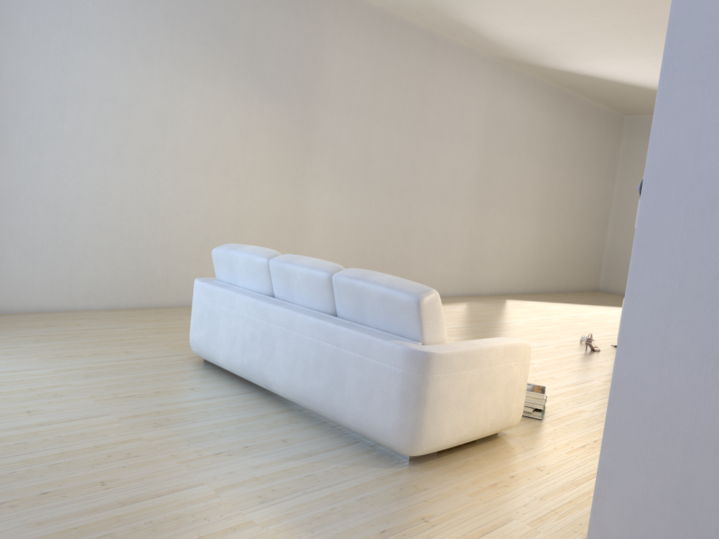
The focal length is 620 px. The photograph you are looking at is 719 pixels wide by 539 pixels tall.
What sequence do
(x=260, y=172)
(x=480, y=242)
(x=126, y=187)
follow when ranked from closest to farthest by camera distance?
(x=126, y=187)
(x=260, y=172)
(x=480, y=242)

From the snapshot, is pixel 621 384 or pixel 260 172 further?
pixel 260 172

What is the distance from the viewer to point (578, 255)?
12.0 metres

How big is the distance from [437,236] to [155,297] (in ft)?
14.1

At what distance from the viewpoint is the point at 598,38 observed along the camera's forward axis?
304 inches

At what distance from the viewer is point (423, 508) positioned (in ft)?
8.34

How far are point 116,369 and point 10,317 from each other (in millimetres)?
1637

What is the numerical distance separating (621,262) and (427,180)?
6.04m

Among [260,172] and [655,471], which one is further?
[260,172]

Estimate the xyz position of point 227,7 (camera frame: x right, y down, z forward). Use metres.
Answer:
(-1.28, -2.55, 6.05)

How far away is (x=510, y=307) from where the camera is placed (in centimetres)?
891

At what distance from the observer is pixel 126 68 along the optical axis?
5.46 meters

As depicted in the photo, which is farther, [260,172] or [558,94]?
[558,94]

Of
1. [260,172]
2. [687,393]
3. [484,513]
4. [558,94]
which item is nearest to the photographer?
[687,393]

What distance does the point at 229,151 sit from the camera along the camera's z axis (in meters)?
6.30

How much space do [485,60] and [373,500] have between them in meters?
7.79

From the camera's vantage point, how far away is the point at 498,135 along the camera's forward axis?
954 centimetres

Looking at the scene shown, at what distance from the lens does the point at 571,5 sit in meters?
6.70

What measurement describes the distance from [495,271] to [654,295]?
26.4 feet

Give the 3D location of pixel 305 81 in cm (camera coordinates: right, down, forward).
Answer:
(-59, -206, 684)

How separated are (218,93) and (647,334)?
16.5 ft

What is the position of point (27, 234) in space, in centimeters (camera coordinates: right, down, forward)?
(-272, -29, 510)

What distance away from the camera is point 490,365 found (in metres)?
3.16
